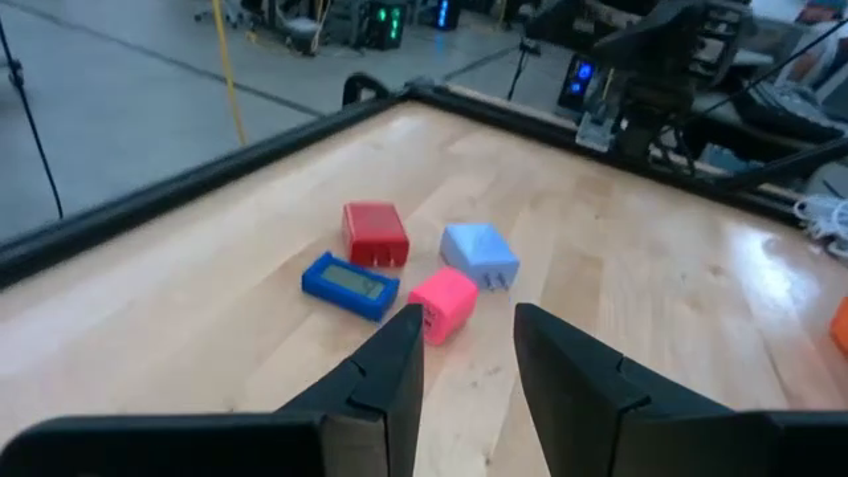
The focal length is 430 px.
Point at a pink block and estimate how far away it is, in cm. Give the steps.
Pixel: (445, 293)
Edge pixels: (424, 281), (461, 325)
Size in the image = √((461 - 424)² + (325 - 281)²) = 57 px
True size ≈ 3.9 cm
Distance = focal length × true size / size in the image = 430 × 3.9 / 57 = 29.4 cm
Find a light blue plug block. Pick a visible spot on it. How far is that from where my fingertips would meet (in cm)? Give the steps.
Where the fingertips would meet: pixel (467, 318), depth ≈ 11.0 cm
Light blue plug block: pixel (475, 251), depth ≈ 34.8 cm
Forward = object depth - fingertip depth = 34.8 - 11.0 = 23.8 cm
Right of the fingertips ≈ 2.8 cm
Down from the fingertips ≈ -1.3 cm
Total distance = √(forward² + right² + down²) = √(23.8² + 2.8² + (-1.3)²) = 24.0 cm
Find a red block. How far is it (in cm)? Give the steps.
Pixel: (372, 227)
Edge pixels: (343, 234), (406, 234)
Size in the image = 406 - 343 = 63 px
True size ≈ 4.9 cm
Distance = focal length × true size / size in the image = 430 × 4.9 / 63 = 33.4 cm
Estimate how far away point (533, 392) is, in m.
0.092
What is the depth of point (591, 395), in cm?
6.6
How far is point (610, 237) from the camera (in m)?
0.463
